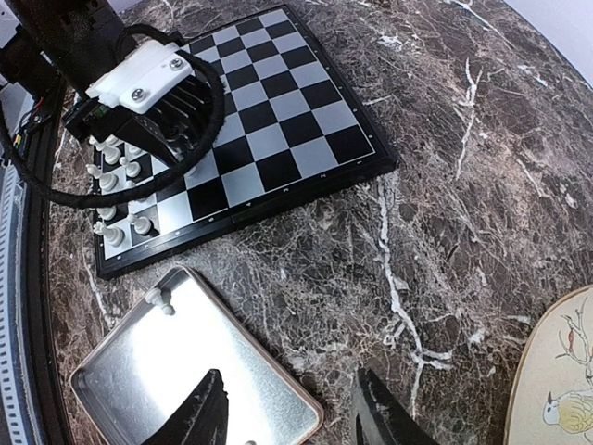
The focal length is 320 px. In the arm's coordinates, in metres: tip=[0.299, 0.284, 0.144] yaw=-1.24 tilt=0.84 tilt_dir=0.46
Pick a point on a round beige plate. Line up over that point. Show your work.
Round beige plate: at (536, 416)
Spot straight below the gripper: (316, 363)
Error right in the image ≈ 0.169 m
Error up in the image ≈ -0.062 m
Image right, in the arm's axes = (cos(yaw), sin(yaw)) = (cos(-1.24), sin(-1.24)) = (0.325, -0.946)
Image up, in the arm's axes = (-sin(yaw), cos(yaw)) = (0.946, 0.325)
Move = error right × image right + error up × image up = 0.169 × (0.325, -0.946) + (-0.062) × (0.946, 0.325) = (-0.004, -0.180) m
New position = tip + move = (0.299, 0.284) + (-0.004, -0.180) = (0.295, 0.104) m
Distance to move = √((-0.004)² + (-0.180)²) = 0.180 m
Already lined up (within 0.02 m)? 0.180 ≥ 0.02, so no
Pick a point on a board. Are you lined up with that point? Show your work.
Board: at (299, 139)
Spot straight below the gripper: (316, 363)
Error right in the image ≈ -0.007 m
Error up in the image ≈ 0.180 m
Image right, in the arm's axes = (cos(yaw), sin(yaw)) = (cos(-1.24), sin(-1.24)) = (0.325, -0.946)
Image up, in the arm's axes = (-sin(yaw), cos(yaw)) = (0.946, 0.325)
Move = error right × image right + error up × image up = -0.007 × (0.325, -0.946) + 0.180 × (0.946, 0.325) = (0.168, 0.065) m
New position = tip + move = (0.299, 0.284) + (0.168, 0.065) = (0.467, 0.349) m
Distance to move = √(0.168² + 0.065²) = 0.180 m
Lined up (within 0.02 m)? 0.180 ≥ 0.02, so no
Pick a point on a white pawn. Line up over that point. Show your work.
White pawn: at (107, 180)
Spot straight below the gripper: (316, 363)
Error right in the image ≈ -0.197 m
Error up in the image ≈ 0.159 m
Image right, in the arm's axes = (cos(yaw), sin(yaw)) = (cos(-1.24), sin(-1.24)) = (0.325, -0.946)
Image up, in the arm's axes = (-sin(yaw), cos(yaw)) = (0.946, 0.325)
Move = error right × image right + error up × image up = -0.197 × (0.325, -0.946) + 0.159 × (0.946, 0.325) = (0.086, 0.238) m
New position = tip + move = (0.299, 0.284) + (0.086, 0.238) = (0.385, 0.522) m
Distance to move = √(0.086² + 0.238²) = 0.253 m
Already lined up (within 0.02 m)? 0.253 ≥ 0.02, so no
